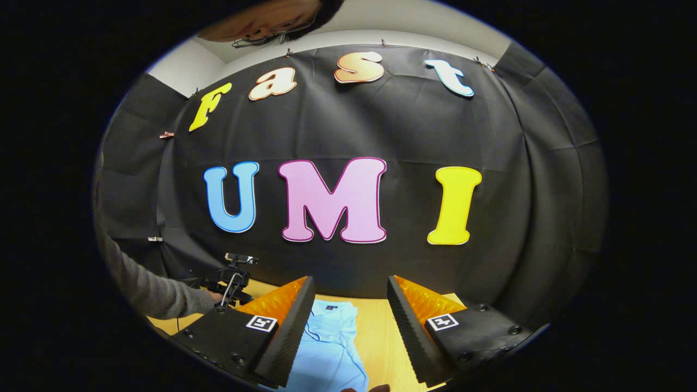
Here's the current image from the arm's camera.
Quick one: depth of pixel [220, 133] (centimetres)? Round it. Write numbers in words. fifty-three centimetres
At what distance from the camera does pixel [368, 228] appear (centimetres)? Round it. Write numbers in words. fifty-two centimetres
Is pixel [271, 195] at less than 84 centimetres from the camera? yep
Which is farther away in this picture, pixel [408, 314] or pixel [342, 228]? pixel [342, 228]
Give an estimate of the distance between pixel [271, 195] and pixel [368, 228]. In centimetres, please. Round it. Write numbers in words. thirty-four centimetres
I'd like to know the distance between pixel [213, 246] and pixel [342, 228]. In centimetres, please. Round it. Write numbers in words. sixty-four centimetres
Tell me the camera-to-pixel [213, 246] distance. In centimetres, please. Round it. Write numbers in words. sixty-one centimetres
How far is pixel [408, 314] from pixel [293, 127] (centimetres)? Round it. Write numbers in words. sixty centimetres
